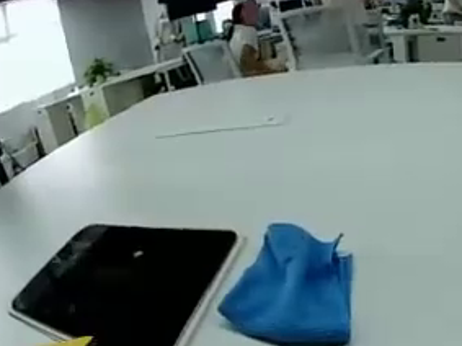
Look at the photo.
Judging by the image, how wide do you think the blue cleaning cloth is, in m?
Something like 0.082 metres.
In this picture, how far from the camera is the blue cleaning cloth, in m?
I'd estimate 0.222 metres.
